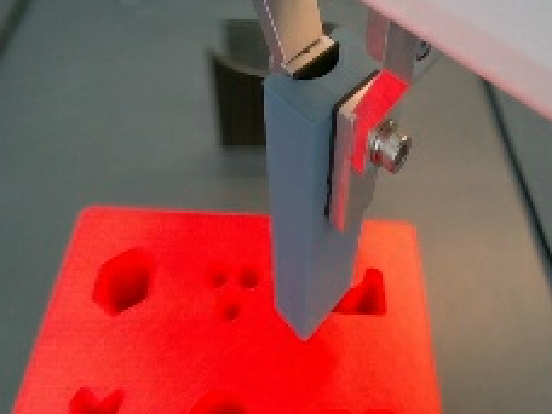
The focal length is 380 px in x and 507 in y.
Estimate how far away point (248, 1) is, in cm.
47.1
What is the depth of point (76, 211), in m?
0.317
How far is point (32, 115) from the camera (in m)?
0.365
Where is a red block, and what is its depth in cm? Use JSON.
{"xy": [163, 332], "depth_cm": 22.0}
